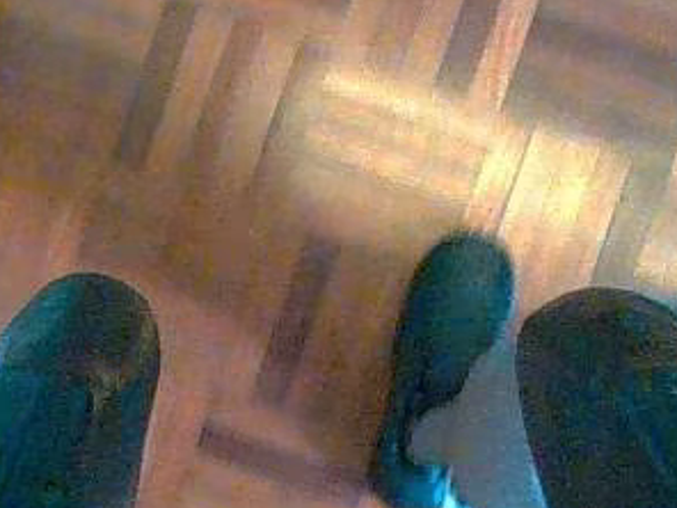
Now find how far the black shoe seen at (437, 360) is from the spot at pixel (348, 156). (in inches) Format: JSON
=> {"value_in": 5.9}
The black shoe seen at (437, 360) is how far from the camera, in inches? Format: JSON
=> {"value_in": 23.4}
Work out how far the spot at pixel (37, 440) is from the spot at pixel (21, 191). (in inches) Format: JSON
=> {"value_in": 23.8}
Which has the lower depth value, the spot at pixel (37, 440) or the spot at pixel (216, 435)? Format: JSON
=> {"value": "spot at pixel (37, 440)"}
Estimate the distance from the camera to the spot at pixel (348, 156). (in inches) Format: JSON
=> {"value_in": 25.1}
